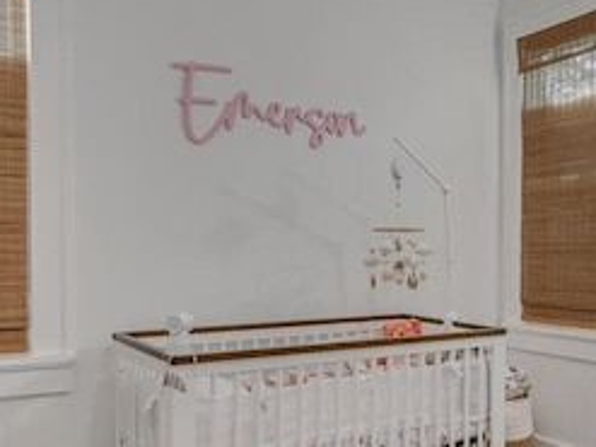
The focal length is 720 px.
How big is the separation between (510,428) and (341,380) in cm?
110

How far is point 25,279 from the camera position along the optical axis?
2.70 metres

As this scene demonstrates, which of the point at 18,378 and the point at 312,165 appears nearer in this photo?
the point at 18,378

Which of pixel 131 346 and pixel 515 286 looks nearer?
pixel 131 346

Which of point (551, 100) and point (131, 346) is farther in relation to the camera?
point (551, 100)

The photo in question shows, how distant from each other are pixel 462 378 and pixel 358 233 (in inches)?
35.0

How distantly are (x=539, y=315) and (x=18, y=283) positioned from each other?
2.22m

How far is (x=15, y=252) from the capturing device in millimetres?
2688

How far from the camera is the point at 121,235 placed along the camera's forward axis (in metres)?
2.84

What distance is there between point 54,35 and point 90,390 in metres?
1.27

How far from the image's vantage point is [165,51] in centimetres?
291

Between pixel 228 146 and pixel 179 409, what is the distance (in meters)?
1.19

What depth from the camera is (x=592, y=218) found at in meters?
3.03

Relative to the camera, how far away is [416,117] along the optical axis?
3429 mm

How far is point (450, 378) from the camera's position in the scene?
2621mm

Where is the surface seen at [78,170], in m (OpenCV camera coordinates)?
(-0.75, -0.19, 2.77)

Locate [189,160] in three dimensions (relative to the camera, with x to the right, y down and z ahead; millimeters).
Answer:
(-398, -247, 2945)

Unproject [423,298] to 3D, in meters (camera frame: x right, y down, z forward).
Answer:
(0.62, 0.36, 3.42)

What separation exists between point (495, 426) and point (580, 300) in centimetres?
79

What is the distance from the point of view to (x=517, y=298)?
11.5 feet

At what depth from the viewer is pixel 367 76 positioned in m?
3.31
